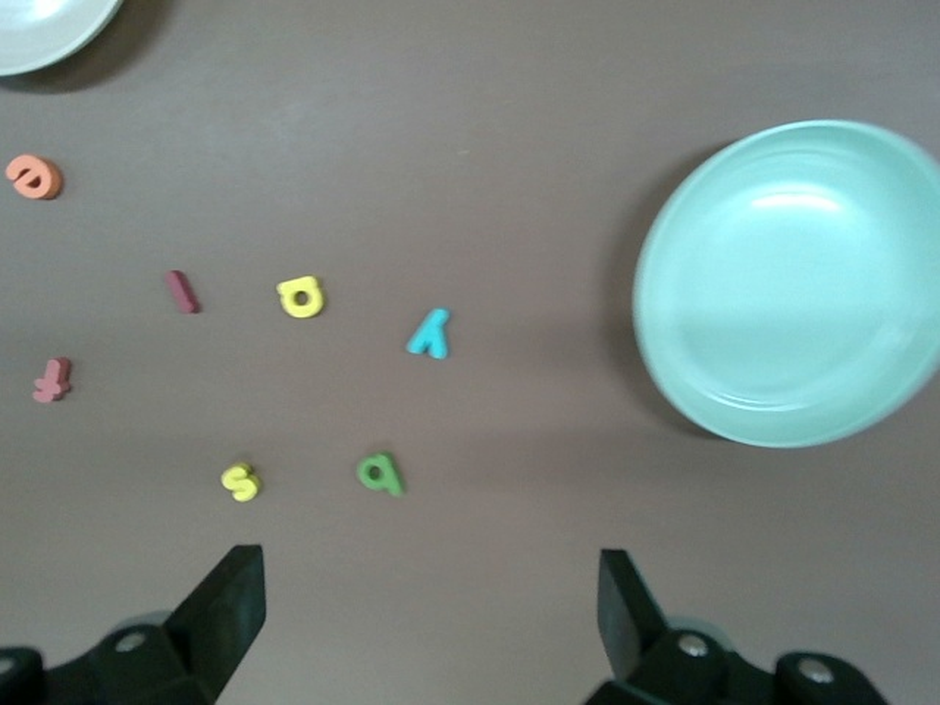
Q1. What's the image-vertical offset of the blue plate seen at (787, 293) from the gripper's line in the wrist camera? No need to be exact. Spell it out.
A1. Up by eight centimetres.

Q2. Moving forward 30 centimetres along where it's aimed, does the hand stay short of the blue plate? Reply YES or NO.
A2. NO.

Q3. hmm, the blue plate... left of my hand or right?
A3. Right.

